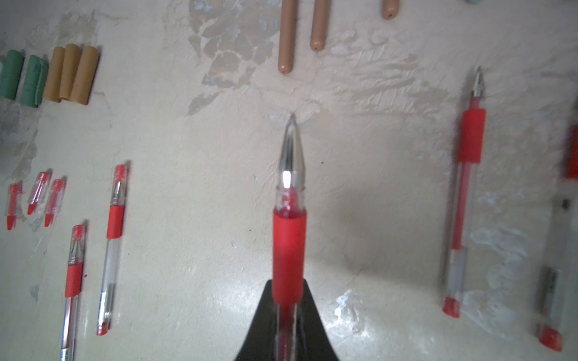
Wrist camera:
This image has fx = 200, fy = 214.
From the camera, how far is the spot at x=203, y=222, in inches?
6.9in
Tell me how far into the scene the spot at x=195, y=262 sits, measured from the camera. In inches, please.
6.9in
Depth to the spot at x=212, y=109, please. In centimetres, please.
18.0cm
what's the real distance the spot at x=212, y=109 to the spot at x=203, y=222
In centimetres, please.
9.3cm
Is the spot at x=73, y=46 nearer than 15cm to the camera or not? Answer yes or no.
No
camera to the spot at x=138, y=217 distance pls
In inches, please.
7.7in
